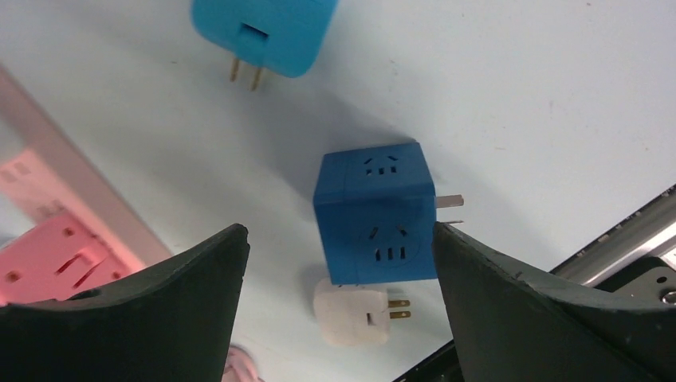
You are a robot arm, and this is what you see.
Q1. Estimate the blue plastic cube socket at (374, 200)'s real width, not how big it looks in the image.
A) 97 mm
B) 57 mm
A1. B

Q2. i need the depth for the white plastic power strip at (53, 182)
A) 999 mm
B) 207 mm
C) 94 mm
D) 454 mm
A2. B

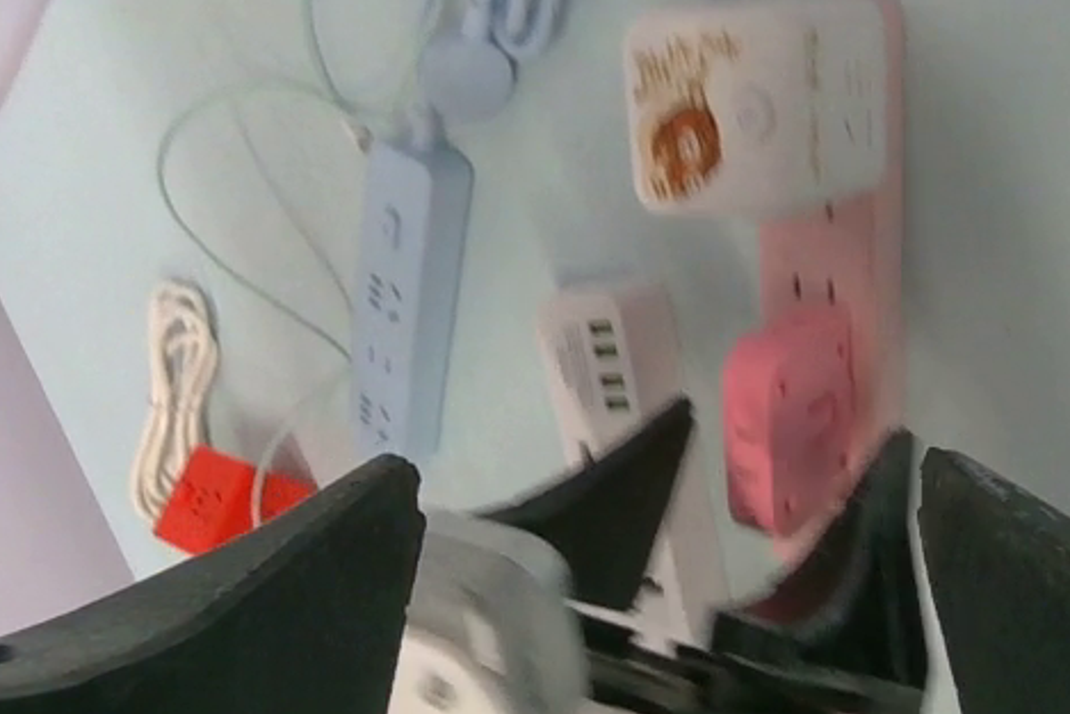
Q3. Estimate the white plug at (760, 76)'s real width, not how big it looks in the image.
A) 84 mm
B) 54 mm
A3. B

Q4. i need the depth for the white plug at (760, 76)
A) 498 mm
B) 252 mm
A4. B

